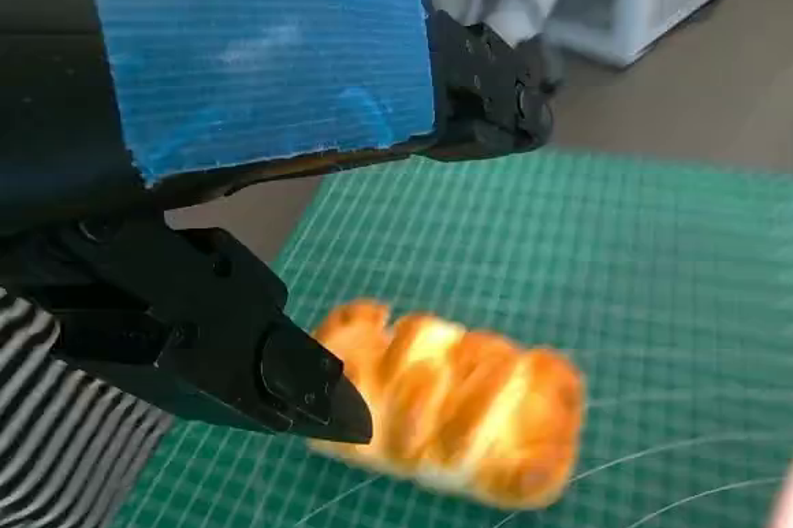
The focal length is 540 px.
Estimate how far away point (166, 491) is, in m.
0.22
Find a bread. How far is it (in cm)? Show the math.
Pixel: (479, 415)
Endpoints: (420, 484), (465, 330)
Size in pixels = sqrt((465 - 420)**2 + (484 - 330)**2) = 160 px
Physical size ~ 5.7 cm
Distance from the camera = focal length * physical size / size in pixels = 540 * 5.7 / 160 = 19.2 cm
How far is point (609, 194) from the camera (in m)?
0.31
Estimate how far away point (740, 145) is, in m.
1.11
